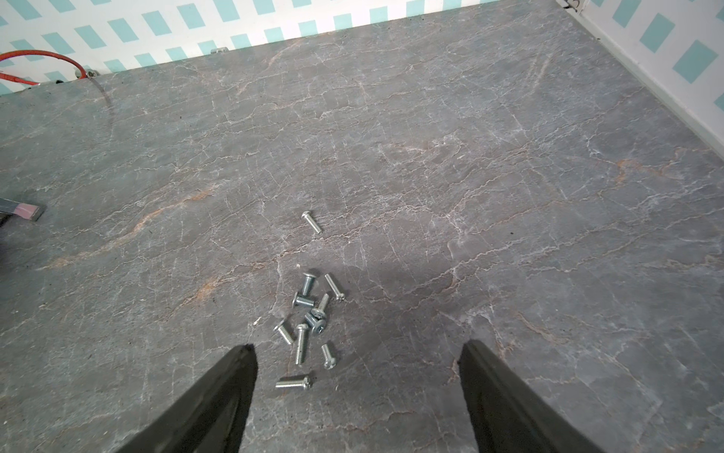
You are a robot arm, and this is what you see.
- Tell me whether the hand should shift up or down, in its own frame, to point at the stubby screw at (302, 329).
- down
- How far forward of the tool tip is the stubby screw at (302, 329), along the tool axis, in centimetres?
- 6.5 centimetres
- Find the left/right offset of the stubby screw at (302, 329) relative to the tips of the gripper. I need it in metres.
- left by 0.039 metres
